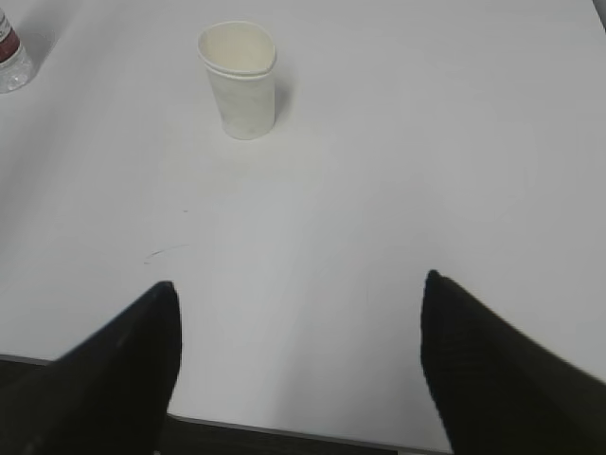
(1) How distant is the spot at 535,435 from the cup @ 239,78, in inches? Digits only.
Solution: 14.2
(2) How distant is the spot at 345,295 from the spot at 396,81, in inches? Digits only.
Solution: 10.4
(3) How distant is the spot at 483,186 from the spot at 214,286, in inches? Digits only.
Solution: 10.0
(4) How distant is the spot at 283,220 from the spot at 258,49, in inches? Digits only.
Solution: 6.5
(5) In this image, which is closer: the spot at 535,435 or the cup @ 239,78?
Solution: spot at 535,435
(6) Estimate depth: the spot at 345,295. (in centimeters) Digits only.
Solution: 36.3
